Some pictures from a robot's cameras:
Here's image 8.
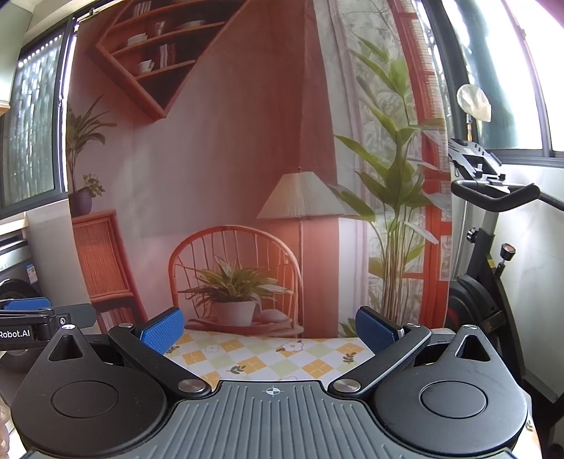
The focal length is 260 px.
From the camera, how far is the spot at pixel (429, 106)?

Approximately 61.6 centimetres

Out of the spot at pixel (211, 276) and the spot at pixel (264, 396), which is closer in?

The spot at pixel (264, 396)

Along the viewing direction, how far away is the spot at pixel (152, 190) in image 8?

Approximately 69.2 centimetres

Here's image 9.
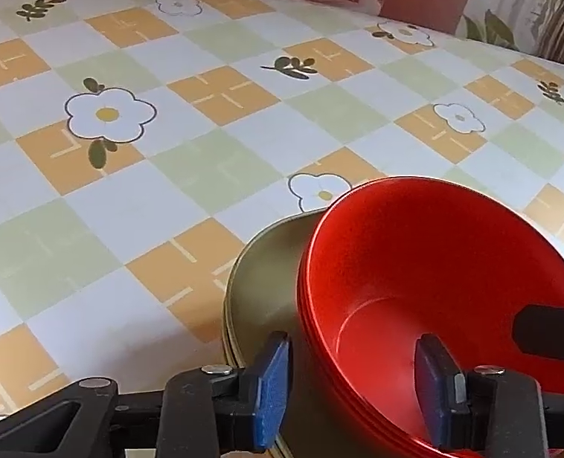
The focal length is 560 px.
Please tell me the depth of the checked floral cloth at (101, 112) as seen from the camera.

Approximately 32.3 centimetres

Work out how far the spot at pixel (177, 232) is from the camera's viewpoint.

Approximately 27.5 centimetres

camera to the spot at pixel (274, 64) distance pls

Approximately 40.6 centimetres

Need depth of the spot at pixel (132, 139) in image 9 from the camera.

Approximately 31.3 centimetres

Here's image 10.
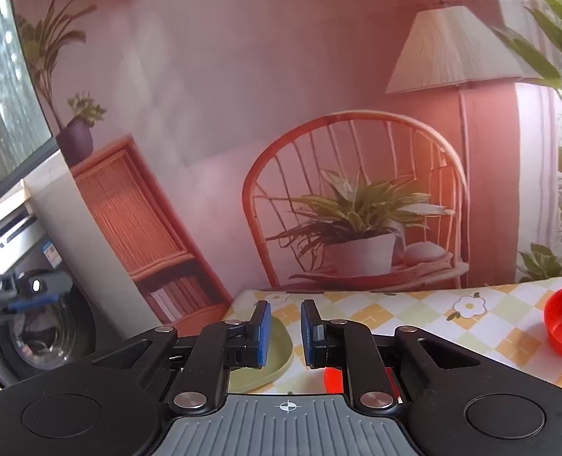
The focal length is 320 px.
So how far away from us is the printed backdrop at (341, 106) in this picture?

Approximately 44.5 centimetres

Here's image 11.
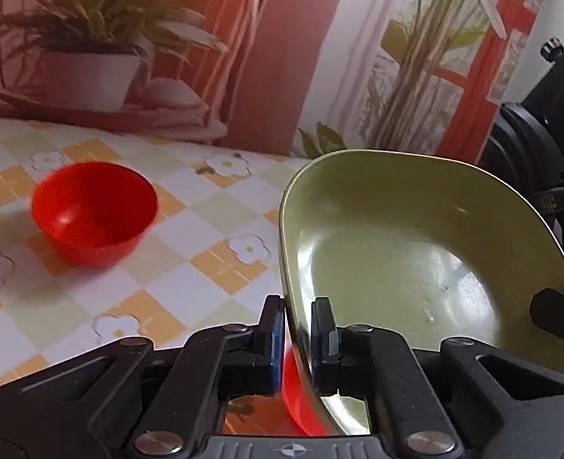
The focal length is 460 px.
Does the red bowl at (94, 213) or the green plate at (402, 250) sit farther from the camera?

The red bowl

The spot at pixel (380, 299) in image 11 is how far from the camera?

Approximately 19.6 centimetres

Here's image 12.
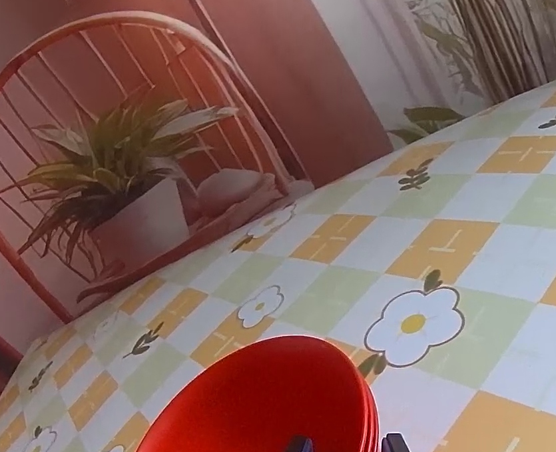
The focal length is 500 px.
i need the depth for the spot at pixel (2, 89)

Approximately 53.6 centimetres

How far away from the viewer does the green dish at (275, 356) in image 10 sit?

Approximately 48.8 centimetres

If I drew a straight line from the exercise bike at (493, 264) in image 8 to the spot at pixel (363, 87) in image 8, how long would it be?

Approximately 68.0 centimetres

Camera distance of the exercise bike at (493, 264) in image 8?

Approximately 62.1 centimetres

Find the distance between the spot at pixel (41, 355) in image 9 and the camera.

Approximately 21.0 centimetres

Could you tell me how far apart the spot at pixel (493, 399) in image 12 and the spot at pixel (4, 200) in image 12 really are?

Approximately 63.4 centimetres

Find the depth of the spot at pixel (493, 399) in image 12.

Approximately 18.6 centimetres

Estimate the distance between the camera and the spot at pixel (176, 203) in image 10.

Approximately 59.1 centimetres

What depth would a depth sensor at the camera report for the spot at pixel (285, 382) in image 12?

Approximately 18.2 centimetres

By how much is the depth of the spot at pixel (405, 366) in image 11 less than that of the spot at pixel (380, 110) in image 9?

30.8 centimetres

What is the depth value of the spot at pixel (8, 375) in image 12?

Approximately 74.0 centimetres

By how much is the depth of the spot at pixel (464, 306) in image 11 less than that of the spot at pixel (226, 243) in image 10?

43.2 centimetres

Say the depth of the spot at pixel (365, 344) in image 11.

Approximately 10.2 centimetres

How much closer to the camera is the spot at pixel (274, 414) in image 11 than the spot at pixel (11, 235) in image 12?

30.2 centimetres

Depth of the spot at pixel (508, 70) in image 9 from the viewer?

Approximately 50.6 centimetres

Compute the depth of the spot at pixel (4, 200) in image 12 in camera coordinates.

Approximately 60.5 centimetres

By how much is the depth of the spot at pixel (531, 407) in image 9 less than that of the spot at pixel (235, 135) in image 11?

62.9 centimetres

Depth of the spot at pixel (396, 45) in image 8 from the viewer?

Approximately 57.3 centimetres

